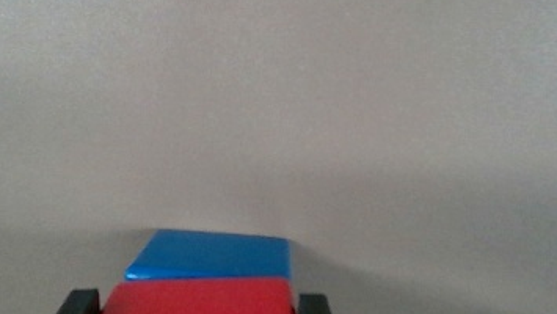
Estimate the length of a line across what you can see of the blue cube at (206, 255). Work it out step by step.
Actual size ≈ 5.3 cm
Edges: (138, 255), (289, 255)
Size in pixels = 289 - 138 = 151 px
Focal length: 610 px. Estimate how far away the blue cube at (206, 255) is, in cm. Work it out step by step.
Distance = focal length × actual size / size in pixels = 610 × 5.3 / 151 = 21.4 cm
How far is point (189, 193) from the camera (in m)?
0.231
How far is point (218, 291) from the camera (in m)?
0.164
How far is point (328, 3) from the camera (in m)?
0.224
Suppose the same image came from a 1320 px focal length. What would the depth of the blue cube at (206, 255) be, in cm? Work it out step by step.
Distance = focal length × actual size / size in pixels = 1320 × 5.3 / 151 = 46.3 cm
